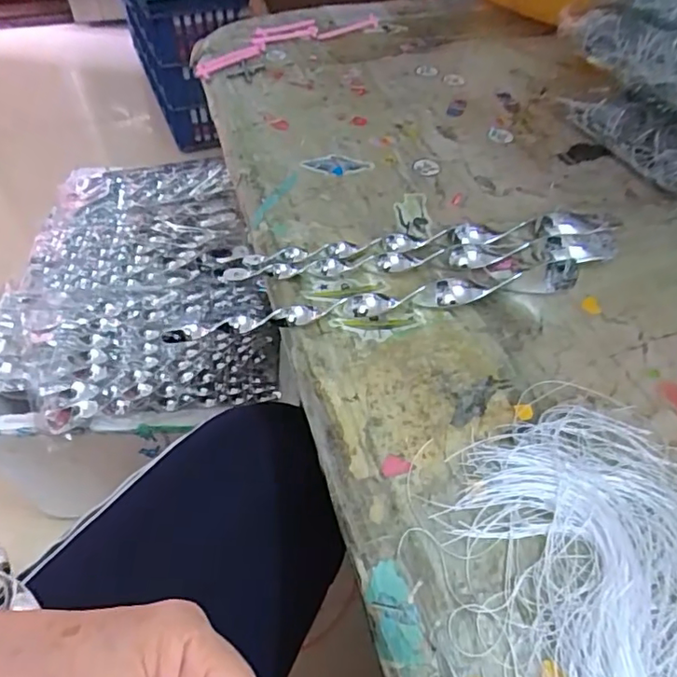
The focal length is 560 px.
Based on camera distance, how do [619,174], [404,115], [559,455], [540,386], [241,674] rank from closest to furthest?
[241,674], [559,455], [540,386], [619,174], [404,115]

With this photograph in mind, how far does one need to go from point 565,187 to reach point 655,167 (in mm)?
78

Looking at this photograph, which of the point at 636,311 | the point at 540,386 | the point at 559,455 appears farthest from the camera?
the point at 636,311

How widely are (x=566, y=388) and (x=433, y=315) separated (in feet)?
0.336

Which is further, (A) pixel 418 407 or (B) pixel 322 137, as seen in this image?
(B) pixel 322 137

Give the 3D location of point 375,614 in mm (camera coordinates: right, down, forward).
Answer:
(18, 137, 280)

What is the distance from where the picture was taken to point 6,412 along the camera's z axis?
0.762 m

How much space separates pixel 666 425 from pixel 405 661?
0.699ft

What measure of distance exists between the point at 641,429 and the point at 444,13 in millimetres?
667

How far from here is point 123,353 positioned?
76.9 centimetres

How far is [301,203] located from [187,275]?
0.407 metres

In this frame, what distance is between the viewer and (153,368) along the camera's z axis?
30.23 inches

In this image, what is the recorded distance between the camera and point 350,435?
342mm

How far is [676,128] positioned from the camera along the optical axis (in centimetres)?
50.3

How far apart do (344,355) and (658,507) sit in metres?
0.203

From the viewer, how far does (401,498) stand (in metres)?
0.316

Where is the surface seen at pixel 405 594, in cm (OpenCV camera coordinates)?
(3.3, 12.8, 28.2)

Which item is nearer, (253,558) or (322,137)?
(253,558)

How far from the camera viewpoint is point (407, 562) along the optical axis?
29.2 cm

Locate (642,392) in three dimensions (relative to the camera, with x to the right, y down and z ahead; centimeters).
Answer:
(19.9, 3.5, 36.8)

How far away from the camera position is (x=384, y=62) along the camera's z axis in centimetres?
68.0

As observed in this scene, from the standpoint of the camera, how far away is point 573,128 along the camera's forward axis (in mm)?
576

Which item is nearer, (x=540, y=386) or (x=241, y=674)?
(x=241, y=674)
